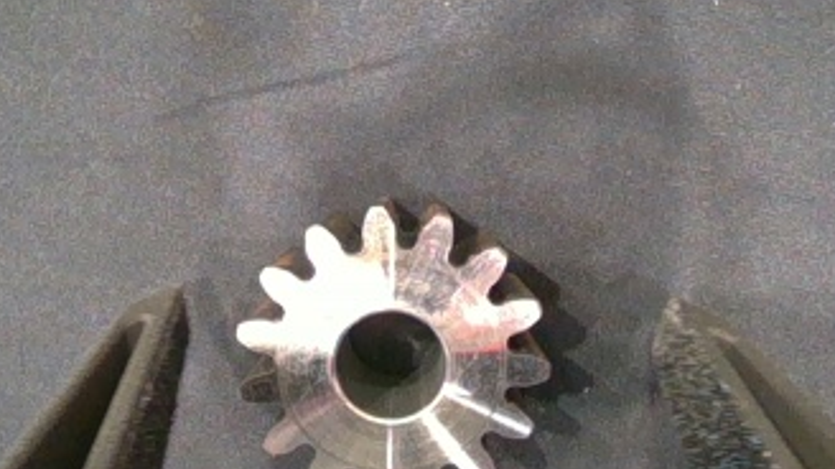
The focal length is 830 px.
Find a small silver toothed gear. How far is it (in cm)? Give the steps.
Pixel: (418, 419)
Edge pixels: (277, 388), (533, 324)
Apparent size = sqrt((533 - 277)^2 + (388 - 324)^2) = 264 px
Real size: about 3.5 cm
Distance from the camera = focal length * real size / apparent size = 830 * 3.5 / 264 = 11.0 cm
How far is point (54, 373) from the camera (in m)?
0.141
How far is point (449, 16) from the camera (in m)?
0.123
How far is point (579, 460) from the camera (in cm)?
13.9
